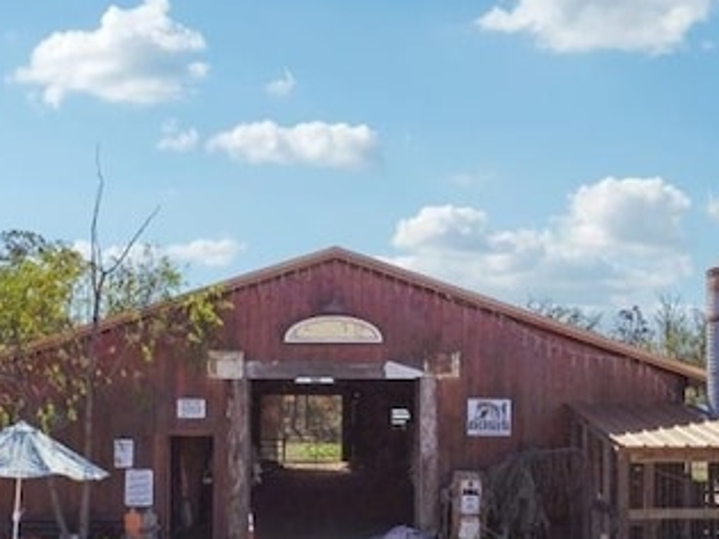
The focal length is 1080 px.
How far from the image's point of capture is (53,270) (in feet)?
53.2

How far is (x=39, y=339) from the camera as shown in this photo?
638 inches

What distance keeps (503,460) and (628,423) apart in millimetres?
2157

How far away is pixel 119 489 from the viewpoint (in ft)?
53.7

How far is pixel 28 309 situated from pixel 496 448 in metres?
7.43

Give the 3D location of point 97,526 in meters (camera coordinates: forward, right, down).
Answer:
(16.23, -4.05, 3.95)

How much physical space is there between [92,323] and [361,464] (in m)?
16.9

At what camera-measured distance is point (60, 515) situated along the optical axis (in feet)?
50.6

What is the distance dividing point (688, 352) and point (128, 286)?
3115cm

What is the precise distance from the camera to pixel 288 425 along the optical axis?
48684 millimetres

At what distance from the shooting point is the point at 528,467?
16193 mm

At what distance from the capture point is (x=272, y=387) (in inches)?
1082

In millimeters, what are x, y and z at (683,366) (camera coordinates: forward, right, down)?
(16951, 5069, 1536)

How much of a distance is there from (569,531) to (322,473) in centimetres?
1766

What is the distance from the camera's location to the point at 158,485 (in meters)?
16.5

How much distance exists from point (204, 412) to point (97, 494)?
6.85 ft

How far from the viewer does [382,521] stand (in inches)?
846

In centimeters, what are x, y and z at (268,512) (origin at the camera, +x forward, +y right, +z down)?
(2255, -195, 518)
